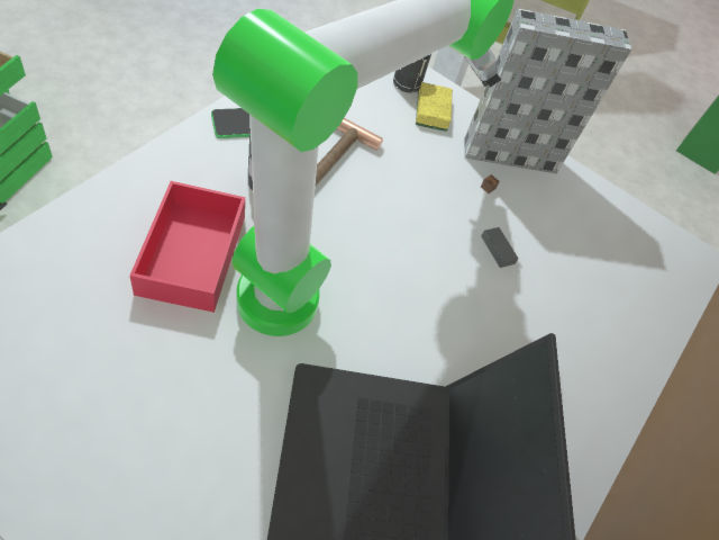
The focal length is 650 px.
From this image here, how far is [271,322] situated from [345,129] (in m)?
0.466

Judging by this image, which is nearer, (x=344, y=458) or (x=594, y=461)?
(x=344, y=458)

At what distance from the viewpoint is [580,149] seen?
2.707m

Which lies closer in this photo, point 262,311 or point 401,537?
point 401,537

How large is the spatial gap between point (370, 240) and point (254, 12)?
0.562m

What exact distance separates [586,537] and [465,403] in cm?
24.2

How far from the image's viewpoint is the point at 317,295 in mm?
1016

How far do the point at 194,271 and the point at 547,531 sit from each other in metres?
0.636

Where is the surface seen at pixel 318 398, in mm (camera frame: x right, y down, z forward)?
(-59, 186, 943)

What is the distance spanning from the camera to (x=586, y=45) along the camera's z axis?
1.077 meters

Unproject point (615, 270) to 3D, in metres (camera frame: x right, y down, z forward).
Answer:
(0.470, 0.001, 1.199)

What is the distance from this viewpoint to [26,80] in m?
2.390

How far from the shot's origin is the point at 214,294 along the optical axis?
0.964 metres

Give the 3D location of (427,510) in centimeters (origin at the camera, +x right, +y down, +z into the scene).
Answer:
(9.1, 32.3, 87.7)

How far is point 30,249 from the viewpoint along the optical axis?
39.96 inches

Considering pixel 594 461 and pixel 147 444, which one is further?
pixel 594 461

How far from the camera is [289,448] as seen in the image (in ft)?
2.933

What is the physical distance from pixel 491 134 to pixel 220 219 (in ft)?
1.759

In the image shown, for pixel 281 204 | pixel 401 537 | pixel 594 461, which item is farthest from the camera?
pixel 594 461

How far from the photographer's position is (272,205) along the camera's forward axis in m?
0.771

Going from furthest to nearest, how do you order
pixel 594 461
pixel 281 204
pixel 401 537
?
pixel 594 461
pixel 401 537
pixel 281 204

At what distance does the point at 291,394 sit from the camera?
3.086 feet

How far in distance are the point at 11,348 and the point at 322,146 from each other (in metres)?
0.638
